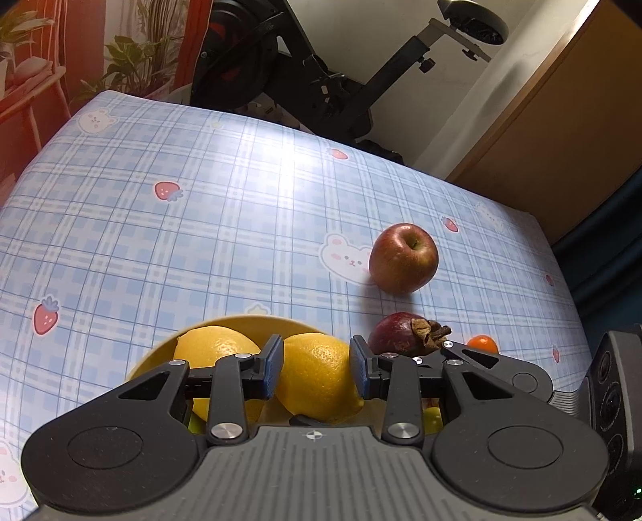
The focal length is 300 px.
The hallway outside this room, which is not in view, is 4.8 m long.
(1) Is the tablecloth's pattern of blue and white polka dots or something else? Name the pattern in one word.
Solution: Plaid
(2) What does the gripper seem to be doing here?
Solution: It seems to be handling fruit on the table, perhaps moving pieces into or out of the yellow bowl.
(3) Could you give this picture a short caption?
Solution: A black gripper hovers near assorted fruit on a table with a checked cloth.
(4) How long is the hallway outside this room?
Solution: The hallway is 4.8 m long.
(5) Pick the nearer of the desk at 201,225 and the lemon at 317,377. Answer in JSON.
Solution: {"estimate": "lemon"}
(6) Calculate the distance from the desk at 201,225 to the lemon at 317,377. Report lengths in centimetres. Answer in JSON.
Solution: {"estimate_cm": 17.0}
